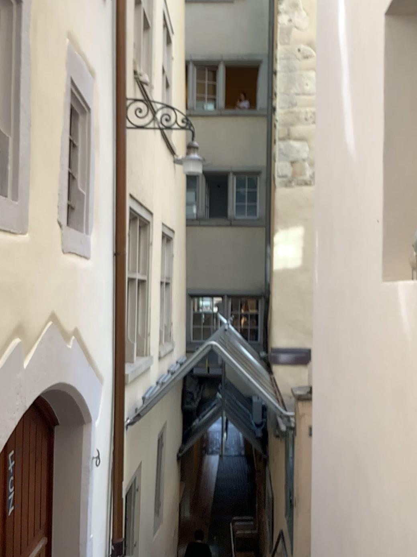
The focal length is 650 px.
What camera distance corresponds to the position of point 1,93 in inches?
115

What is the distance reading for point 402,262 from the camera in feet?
8.64

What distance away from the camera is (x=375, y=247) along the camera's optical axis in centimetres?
298

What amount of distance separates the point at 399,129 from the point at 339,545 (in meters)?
2.44

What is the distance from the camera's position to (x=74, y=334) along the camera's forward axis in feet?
13.5

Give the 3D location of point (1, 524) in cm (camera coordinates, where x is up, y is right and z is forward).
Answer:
(-138, -116, 366)

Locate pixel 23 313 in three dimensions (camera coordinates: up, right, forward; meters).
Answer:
(-0.17, -0.88, 3.11)

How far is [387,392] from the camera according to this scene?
2.71 metres

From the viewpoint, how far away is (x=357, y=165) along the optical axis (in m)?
3.24

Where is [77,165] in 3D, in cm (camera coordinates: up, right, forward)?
(72, -84, 418)

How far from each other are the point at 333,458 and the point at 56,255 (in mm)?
2102

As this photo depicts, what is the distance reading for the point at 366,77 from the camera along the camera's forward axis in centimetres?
311

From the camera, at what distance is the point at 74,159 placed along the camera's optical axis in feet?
13.5

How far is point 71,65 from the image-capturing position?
3.96 metres
